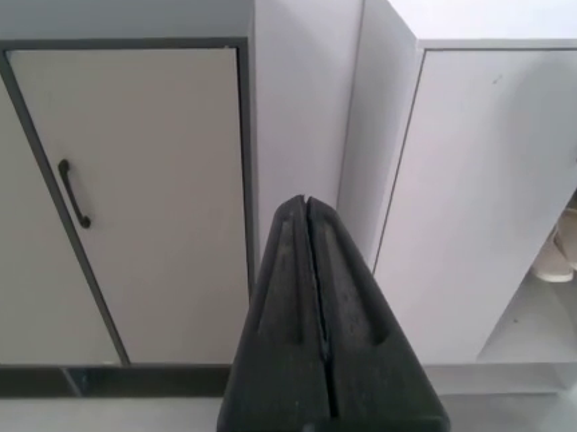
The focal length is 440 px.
(1) Who's farther from the camera here, the spot at pixel [198, 294] or the spot at pixel [537, 309]?
Solution: spot at pixel [537, 309]
(2) what is distance between the spot at pixel [228, 246] and the spot at pixel [454, 170]
I need it in cm.
Solution: 33
(3) Which is the far one, the spot at pixel [214, 50] or the spot at pixel [147, 371]?
Solution: spot at pixel [147, 371]
(4) The spot at pixel [454, 170] — depth? I need it in cm.
Solution: 59
(5) How far is the spot at pixel [228, 246] from where the picture was taken? I need it in cm.
Solution: 67
(6) Is the spot at pixel [6, 413] more distant from the camera than 130 cm? Write 1 for yes and 0 for no.
Solution: 0
(7) how far is the spot at pixel [147, 371] from the spot at pixel [214, 50] in real life
I need it in cm.
Solution: 77
